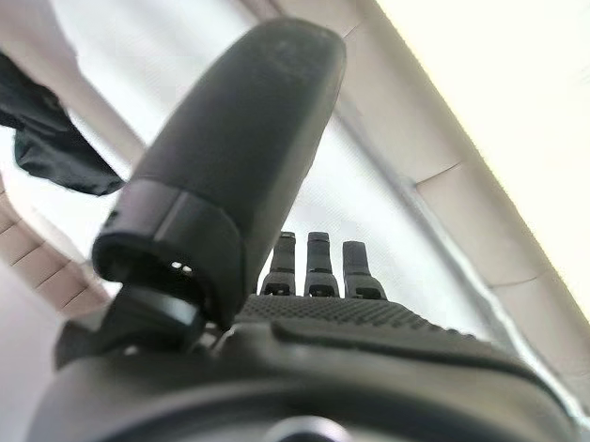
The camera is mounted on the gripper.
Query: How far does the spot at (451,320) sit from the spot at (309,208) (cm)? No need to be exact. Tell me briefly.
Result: From the spot at (309,208) to the spot at (451,320) it is 33 cm.
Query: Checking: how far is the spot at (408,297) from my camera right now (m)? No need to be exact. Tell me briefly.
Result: In camera coordinates, the spot at (408,297) has a depth of 0.49 m.
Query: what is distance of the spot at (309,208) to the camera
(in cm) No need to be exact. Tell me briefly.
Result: In this image, the depth of the spot at (309,208) is roughly 43 cm.
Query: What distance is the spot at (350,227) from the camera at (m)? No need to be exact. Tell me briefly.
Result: From the viewpoint of this photo, the spot at (350,227) is 0.44 m away.
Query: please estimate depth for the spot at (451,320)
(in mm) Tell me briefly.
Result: The spot at (451,320) has a depth from the camera of 529 mm.
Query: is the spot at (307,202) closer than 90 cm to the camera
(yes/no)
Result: Yes.
